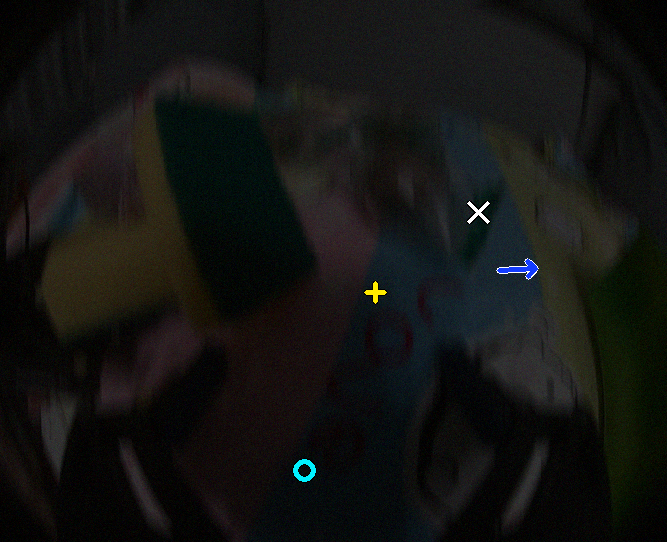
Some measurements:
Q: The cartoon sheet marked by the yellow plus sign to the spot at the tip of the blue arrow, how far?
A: About 12.4 centimetres, straight-line.
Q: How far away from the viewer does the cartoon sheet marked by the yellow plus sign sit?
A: It's 12.8 centimetres away.
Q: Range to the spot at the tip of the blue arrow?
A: That's 14.2 centimetres.
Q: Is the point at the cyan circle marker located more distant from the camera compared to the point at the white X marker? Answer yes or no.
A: no
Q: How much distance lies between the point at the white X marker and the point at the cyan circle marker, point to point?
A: It's about 14.9 centimetres.
